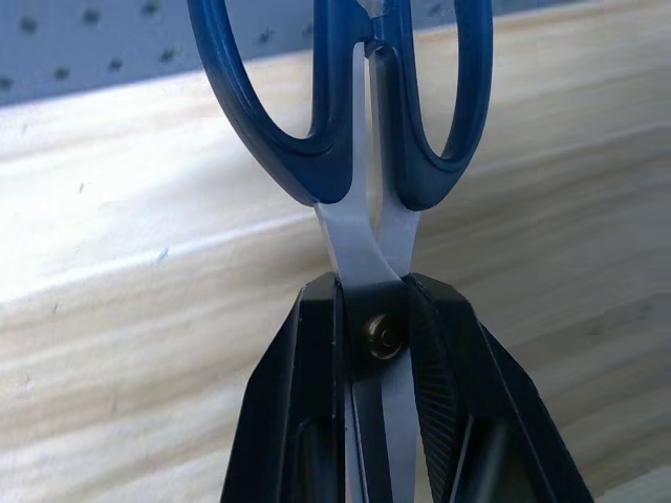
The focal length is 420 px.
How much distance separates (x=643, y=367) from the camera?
0.578 ft

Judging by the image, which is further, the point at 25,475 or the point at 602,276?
the point at 602,276

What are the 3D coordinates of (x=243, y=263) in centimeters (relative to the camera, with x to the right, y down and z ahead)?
(-3.9, 0.4, 18.5)

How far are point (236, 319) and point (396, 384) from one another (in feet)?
0.325

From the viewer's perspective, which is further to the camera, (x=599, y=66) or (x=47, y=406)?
(x=599, y=66)

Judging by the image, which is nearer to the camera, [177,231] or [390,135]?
[390,135]

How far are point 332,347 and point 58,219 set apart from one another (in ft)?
0.568

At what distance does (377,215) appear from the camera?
94 millimetres

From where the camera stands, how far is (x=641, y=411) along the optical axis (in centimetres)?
16.9

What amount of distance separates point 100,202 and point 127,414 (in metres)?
0.097

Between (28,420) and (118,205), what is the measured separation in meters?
0.094

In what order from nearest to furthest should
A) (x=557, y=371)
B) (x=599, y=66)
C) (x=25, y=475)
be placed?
1. (x=25, y=475)
2. (x=557, y=371)
3. (x=599, y=66)

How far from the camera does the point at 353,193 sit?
0.089m

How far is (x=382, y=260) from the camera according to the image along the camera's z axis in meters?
0.092

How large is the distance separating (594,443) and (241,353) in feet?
0.481

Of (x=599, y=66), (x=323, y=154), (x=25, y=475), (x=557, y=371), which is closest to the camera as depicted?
(x=323, y=154)

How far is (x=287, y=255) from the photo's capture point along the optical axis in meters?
0.188

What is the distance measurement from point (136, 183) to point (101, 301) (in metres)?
0.059

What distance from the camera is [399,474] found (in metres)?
0.093

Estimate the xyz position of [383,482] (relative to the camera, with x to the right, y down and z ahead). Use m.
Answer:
(0.011, 0.050, 0.091)

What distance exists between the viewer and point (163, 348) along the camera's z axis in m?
0.168

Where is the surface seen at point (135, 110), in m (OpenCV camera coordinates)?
(-0.102, -0.076, 0.215)

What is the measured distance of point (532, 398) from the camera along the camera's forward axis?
2.55 inches
